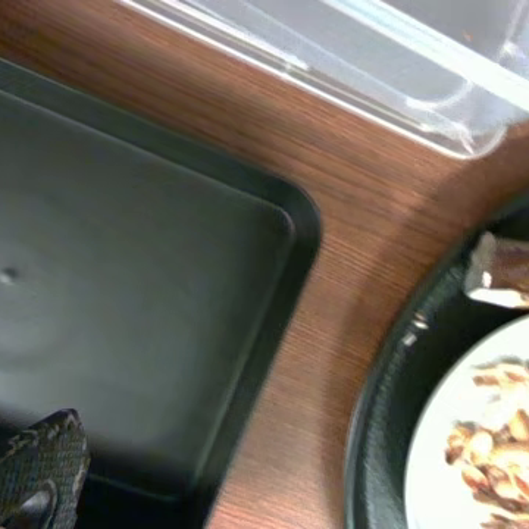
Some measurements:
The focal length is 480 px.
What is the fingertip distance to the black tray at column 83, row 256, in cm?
19.3

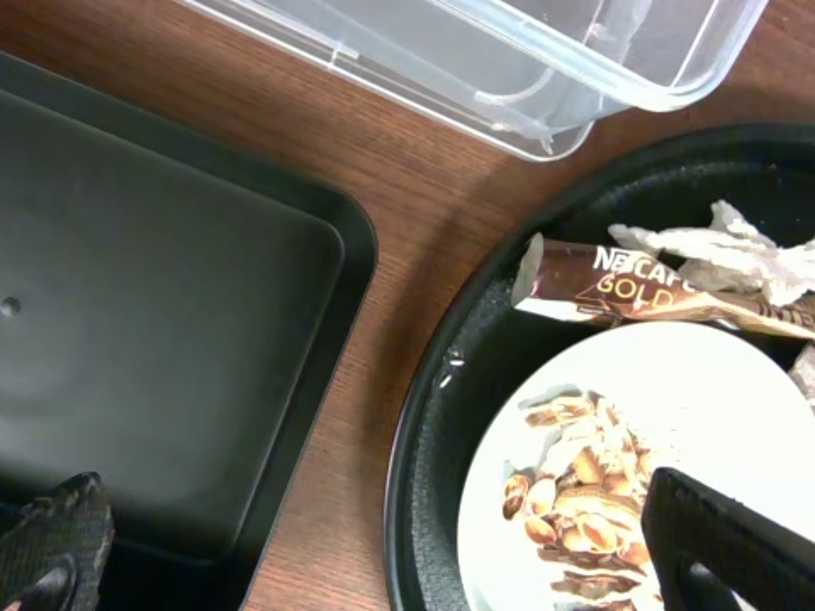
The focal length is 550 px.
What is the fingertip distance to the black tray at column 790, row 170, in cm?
29.5

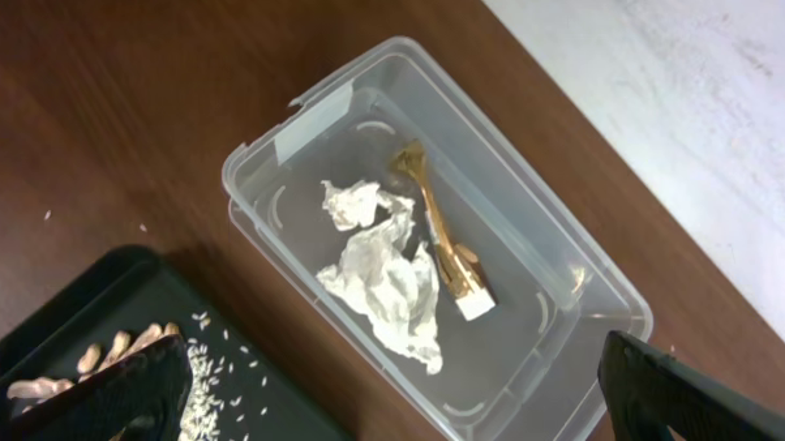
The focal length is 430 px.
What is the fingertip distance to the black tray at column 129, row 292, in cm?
32.3

